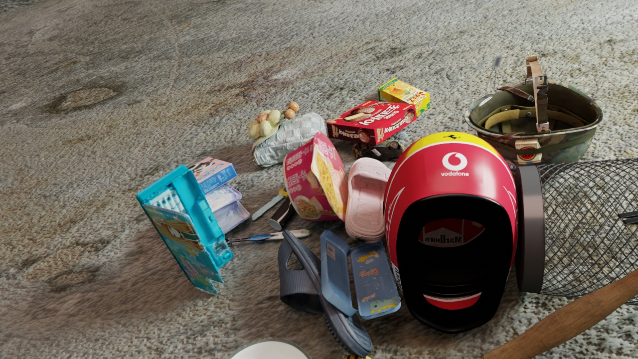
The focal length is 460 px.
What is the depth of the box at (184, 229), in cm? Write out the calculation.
Edges: (149, 185), (217, 293)
Physical size ≈ 21.1 cm
Size in pixels = √((217 - 149)² + (293 - 185)²) = 128 px
Distance = focal length · physical size / size in pixels = 460 · 21.1 / 128 = 75.8 cm
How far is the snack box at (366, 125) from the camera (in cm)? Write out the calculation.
Edges: (339, 139), (408, 103)
Physical size ≈ 17.3 cm
Size in pixels = √((408 - 339)² + (139 - 103)²) = 78 px
Distance = focal length · physical size / size in pixels = 460 · 17.3 / 78 = 102.0 cm
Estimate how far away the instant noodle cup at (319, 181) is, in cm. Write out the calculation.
Edges: (317, 132), (317, 221)
Physical size ≈ 16.9 cm
Size in pixels = 221 - 132 = 89 px
Distance = focal length · physical size / size in pixels = 460 · 16.9 / 89 = 87.3 cm
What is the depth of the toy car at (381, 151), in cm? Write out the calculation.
Edges: (352, 152), (403, 149)
Physical size ≈ 11.2 cm
Size in pixels = √((403 - 352)² + (152 - 149)²) = 51 px
Distance = focal length · physical size / size in pixels = 460 · 11.2 / 51 = 101.0 cm
